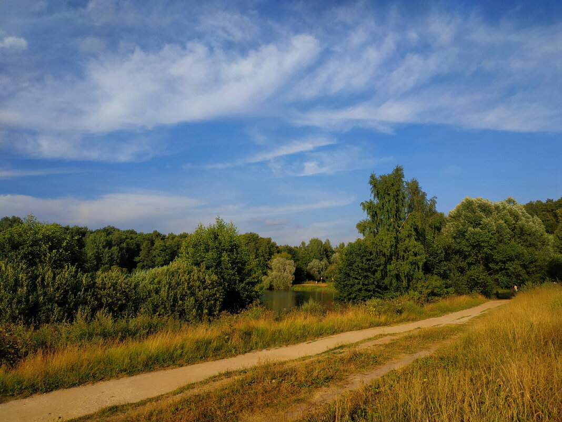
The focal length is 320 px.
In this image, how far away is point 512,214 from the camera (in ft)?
144

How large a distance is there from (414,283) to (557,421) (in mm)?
27652

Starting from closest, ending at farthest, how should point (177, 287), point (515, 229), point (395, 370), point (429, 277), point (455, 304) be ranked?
1. point (395, 370)
2. point (177, 287)
3. point (455, 304)
4. point (429, 277)
5. point (515, 229)

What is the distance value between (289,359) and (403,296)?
66.8 feet

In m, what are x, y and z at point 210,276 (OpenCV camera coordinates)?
(-4.01, 3.70, 18.36)

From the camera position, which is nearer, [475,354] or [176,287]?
[475,354]

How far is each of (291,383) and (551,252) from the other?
47470mm

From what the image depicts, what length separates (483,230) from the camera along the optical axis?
3478 centimetres

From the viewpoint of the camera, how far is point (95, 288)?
45.4 ft

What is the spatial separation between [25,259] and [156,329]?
954cm

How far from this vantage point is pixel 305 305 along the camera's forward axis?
18.5m

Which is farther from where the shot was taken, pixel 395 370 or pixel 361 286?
pixel 361 286

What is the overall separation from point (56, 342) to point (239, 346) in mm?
4946

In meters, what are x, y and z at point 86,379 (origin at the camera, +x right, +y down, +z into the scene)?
(-4.17, 3.59, 6.93)

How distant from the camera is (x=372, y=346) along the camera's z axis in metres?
10.0

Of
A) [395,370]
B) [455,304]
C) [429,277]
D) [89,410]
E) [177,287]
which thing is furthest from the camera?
[429,277]

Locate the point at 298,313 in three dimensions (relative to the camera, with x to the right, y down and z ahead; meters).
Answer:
(0.88, 5.09, 16.17)

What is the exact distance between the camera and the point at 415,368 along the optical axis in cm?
673

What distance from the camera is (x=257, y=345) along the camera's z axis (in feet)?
34.3

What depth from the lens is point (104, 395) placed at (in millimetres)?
6117

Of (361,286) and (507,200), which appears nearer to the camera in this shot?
(361,286)

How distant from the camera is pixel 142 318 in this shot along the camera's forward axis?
11359 mm

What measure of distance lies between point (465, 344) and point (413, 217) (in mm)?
23472
